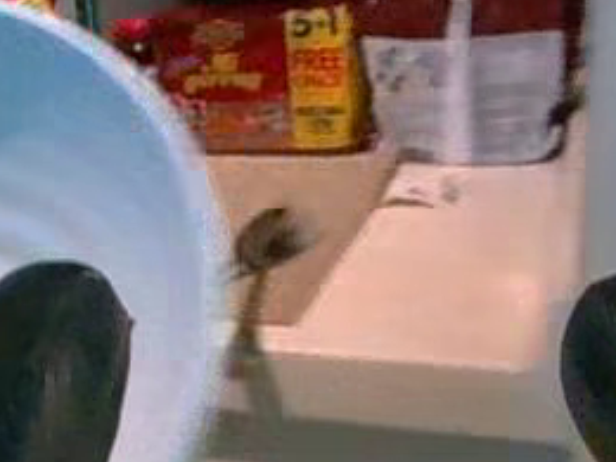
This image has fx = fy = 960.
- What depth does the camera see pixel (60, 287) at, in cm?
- Approximately 9.4 cm.
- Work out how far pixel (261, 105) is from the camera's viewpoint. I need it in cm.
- 76.2 cm or so.
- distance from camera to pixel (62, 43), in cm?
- I'd say 22.9 cm.
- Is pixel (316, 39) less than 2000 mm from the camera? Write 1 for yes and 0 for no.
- 1
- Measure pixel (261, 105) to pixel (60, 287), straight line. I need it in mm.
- They're about 676 mm apart.
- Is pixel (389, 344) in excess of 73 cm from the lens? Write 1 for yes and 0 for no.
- 0
